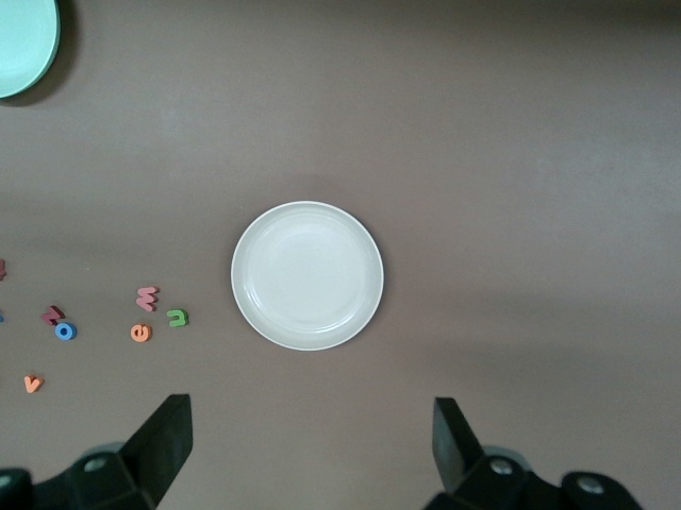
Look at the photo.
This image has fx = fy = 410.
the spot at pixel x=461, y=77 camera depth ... 20.2 inches
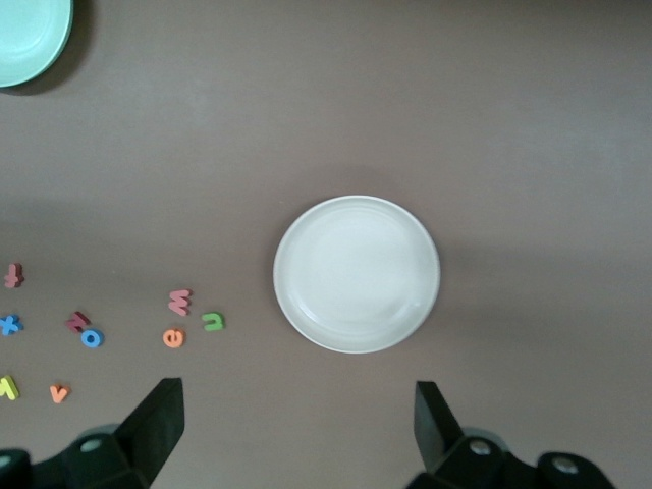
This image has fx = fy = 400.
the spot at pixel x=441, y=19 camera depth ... 17.3 inches
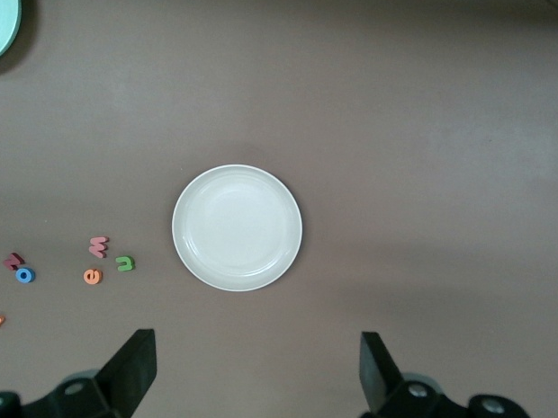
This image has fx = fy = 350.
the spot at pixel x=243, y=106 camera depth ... 20.9 inches
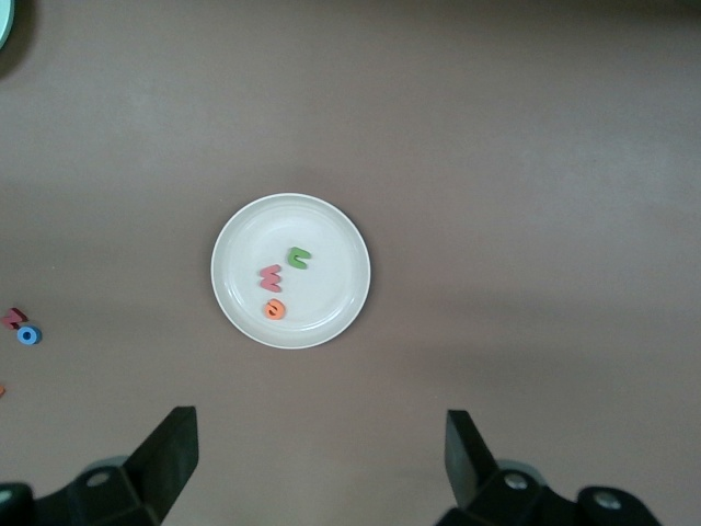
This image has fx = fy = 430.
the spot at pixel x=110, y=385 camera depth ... 22.8 inches
